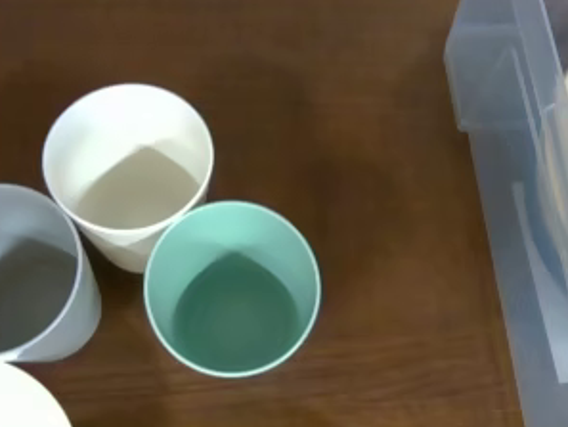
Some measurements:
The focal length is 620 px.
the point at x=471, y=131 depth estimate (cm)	38
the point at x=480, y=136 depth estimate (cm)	36
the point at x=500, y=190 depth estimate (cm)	34
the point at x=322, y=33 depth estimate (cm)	43
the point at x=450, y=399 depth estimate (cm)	34
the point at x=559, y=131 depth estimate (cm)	25
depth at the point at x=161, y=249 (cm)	28
